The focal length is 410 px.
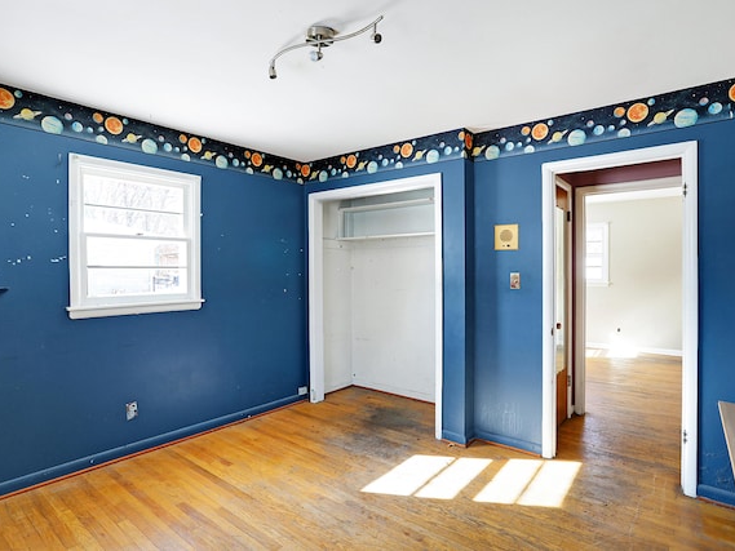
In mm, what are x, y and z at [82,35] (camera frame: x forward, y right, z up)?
(1928, -1342, 1130)

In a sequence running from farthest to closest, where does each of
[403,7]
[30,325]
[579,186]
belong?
1. [579,186]
2. [30,325]
3. [403,7]

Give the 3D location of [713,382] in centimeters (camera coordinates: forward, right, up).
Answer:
(246, 206, -64)

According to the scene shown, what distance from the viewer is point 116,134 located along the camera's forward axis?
9.75 ft

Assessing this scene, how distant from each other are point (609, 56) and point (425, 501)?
105 inches

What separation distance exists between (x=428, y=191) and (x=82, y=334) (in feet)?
10.5

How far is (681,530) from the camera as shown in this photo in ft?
7.20

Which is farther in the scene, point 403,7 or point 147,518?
point 147,518

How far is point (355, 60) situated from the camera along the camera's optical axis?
2.16 meters

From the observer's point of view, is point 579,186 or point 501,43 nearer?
point 501,43

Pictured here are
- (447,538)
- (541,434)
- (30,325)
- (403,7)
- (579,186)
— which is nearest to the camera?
(403,7)

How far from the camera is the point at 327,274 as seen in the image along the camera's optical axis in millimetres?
4627

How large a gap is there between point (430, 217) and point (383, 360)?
5.66ft

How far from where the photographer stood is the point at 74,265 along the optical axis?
2745mm

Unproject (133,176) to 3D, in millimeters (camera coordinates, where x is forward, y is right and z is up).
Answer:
(3088, -1759, 748)

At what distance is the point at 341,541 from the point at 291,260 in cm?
268

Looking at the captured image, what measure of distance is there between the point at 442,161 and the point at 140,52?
2.20 metres

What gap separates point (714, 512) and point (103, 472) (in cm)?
381

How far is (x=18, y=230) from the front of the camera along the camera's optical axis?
254 cm

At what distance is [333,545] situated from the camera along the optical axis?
2103 millimetres

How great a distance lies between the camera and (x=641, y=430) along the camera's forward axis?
140 inches

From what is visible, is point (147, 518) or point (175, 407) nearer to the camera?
point (147, 518)

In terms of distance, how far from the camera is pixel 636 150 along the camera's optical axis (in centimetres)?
269
